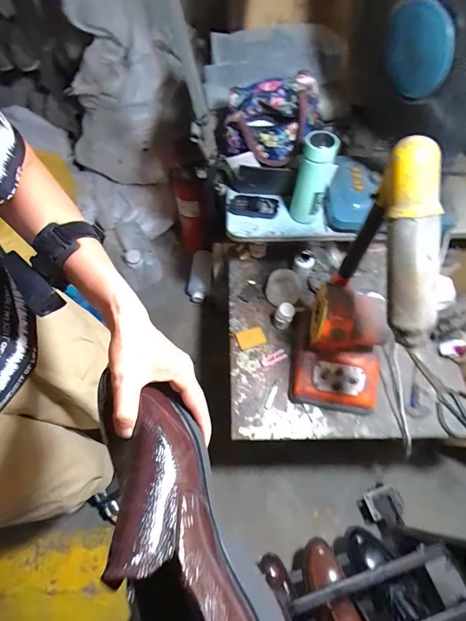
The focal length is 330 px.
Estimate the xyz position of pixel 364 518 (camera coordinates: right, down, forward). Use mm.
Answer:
(396, 626, 981)

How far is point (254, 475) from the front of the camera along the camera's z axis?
1067 mm

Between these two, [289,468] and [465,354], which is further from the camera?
[289,468]

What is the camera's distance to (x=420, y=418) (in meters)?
0.744

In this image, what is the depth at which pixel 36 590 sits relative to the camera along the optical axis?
924 mm

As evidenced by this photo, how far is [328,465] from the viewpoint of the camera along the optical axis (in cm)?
105.2

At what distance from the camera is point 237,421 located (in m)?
0.756

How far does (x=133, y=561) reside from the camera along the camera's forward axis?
0.211 m

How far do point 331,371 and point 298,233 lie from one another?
329mm

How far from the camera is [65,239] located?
1.043 ft

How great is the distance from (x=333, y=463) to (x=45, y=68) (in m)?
1.824

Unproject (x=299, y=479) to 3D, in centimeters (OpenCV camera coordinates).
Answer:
(21.4, 54.4, 105.0)

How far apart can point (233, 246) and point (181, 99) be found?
60.8 centimetres

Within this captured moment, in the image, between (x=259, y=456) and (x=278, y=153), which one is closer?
(x=278, y=153)

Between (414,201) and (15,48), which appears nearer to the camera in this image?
(414,201)

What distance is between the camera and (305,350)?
0.757 meters

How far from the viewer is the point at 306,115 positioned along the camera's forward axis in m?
0.673

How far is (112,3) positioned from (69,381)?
1.117m

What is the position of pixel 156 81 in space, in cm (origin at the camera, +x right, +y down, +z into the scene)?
(-27.5, -82.2, 117.0)

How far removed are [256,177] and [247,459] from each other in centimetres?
87.3

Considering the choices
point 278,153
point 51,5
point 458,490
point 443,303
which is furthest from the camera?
point 51,5

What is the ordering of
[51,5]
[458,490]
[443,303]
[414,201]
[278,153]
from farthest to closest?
[51,5], [458,490], [443,303], [278,153], [414,201]

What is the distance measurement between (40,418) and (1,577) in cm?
79.3
